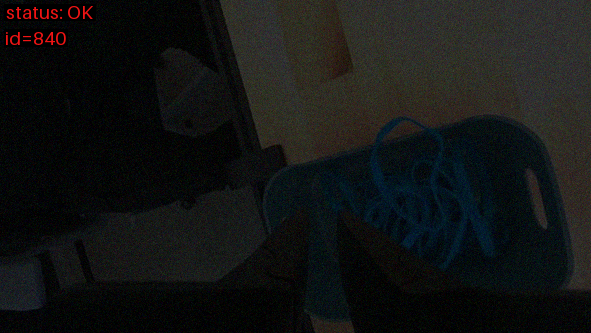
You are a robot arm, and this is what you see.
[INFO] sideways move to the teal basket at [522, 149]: Right by 104 millimetres
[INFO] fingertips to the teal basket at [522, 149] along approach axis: 49 millimetres
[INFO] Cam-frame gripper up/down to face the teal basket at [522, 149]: Up
